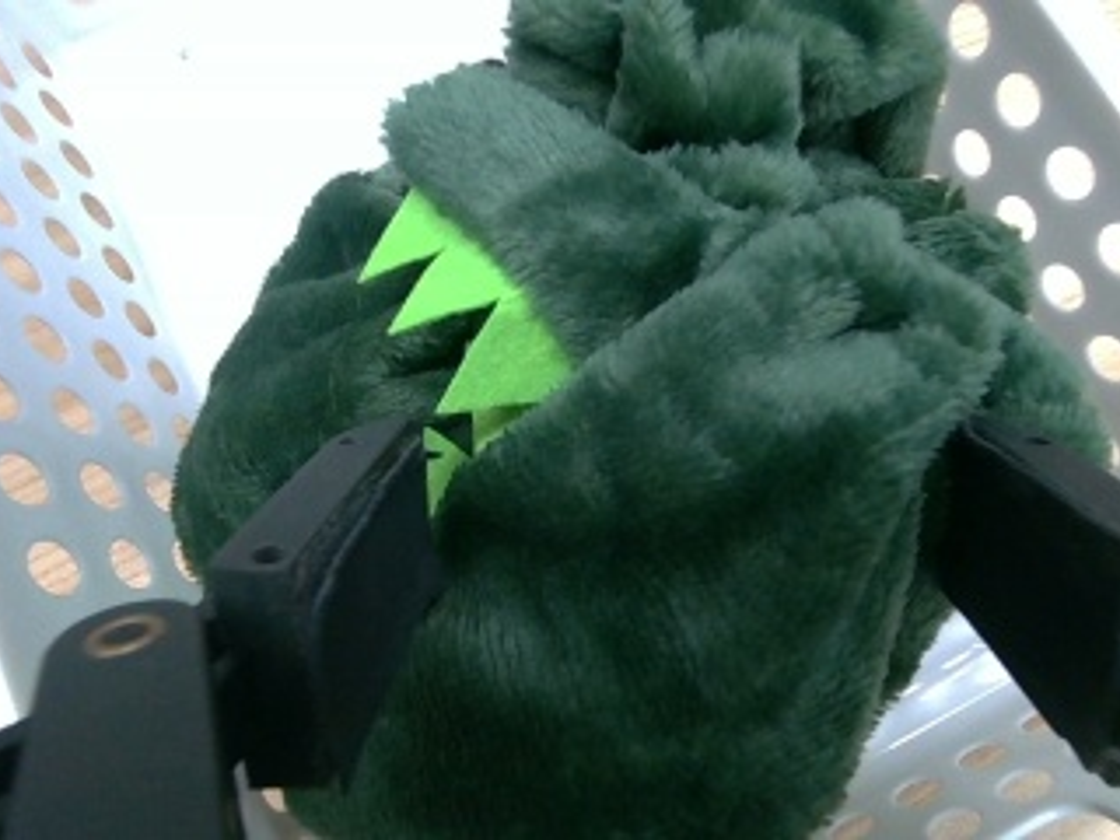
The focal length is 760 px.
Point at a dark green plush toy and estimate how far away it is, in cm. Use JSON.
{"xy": [684, 313], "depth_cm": 8.9}
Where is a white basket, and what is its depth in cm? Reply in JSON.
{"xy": [29, 404], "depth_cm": 11.8}
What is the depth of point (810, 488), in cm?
8.4
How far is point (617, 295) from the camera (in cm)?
9.5
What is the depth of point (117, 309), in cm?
15.6
